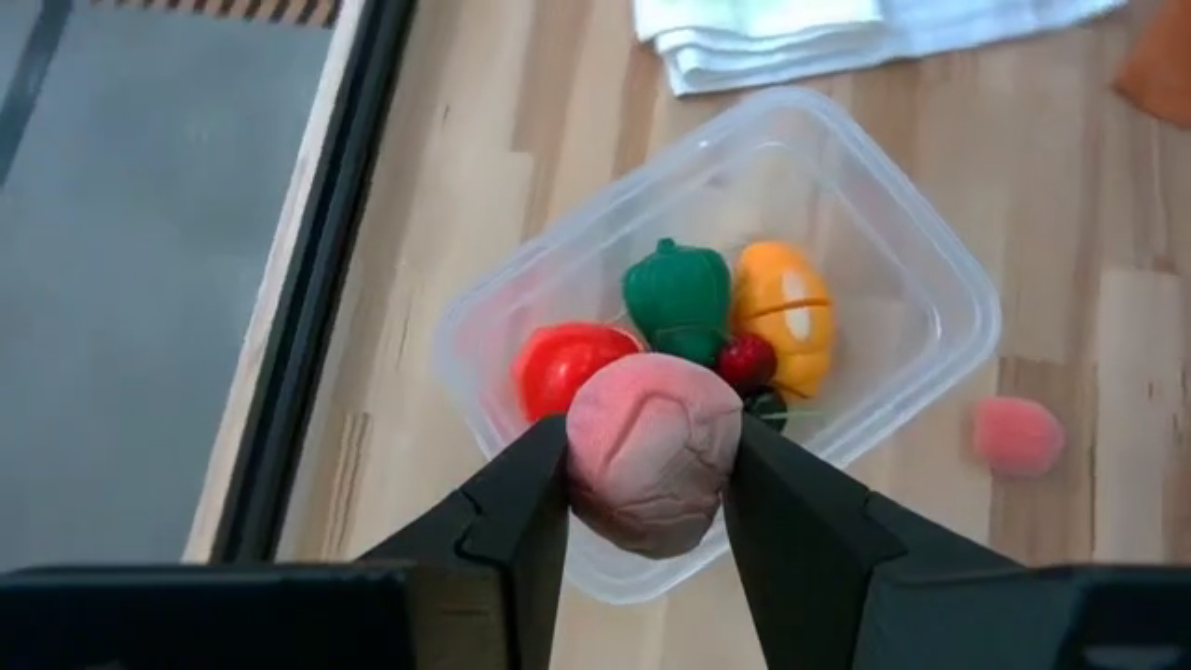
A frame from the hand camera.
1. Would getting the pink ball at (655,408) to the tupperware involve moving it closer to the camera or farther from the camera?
farther
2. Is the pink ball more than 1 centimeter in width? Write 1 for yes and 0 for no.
1
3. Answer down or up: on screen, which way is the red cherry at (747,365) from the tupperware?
down
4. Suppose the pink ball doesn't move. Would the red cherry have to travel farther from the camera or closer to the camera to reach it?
closer
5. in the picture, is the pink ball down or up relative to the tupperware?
down
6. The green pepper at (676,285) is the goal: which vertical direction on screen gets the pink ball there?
up
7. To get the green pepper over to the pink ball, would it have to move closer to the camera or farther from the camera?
closer
